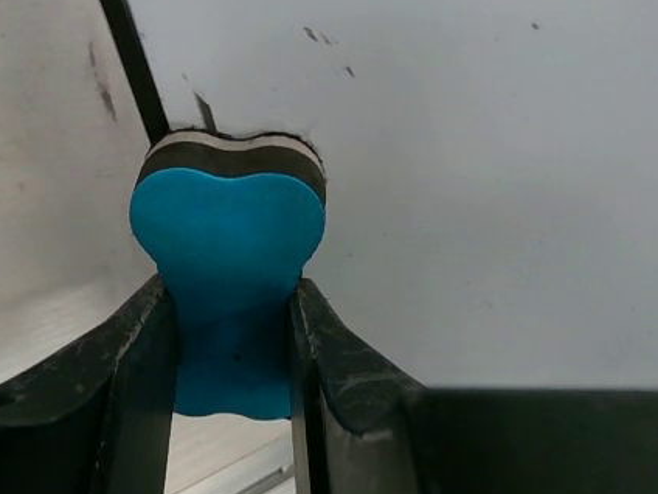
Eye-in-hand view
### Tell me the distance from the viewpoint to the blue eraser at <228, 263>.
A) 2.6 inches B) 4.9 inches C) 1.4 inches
B)

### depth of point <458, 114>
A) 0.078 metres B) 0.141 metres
B)

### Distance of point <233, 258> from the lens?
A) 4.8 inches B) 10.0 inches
A)

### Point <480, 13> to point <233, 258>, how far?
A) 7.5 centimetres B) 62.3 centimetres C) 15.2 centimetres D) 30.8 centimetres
A)

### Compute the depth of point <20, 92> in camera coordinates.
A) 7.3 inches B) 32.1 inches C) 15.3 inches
A)

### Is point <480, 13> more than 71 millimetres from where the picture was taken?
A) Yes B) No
A)

